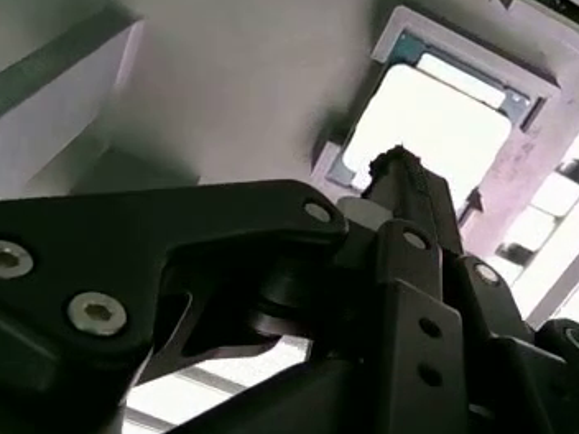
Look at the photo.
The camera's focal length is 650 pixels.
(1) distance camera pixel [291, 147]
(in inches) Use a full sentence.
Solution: Measured from the camera, pixel [291, 147] is 8.9 inches away.
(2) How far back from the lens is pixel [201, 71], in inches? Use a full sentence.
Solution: From the viewpoint of this photo, pixel [201, 71] is 8.5 inches away.
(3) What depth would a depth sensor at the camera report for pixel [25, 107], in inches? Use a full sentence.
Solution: Relative to the camera, pixel [25, 107] sits at a depth of 6.0 inches.
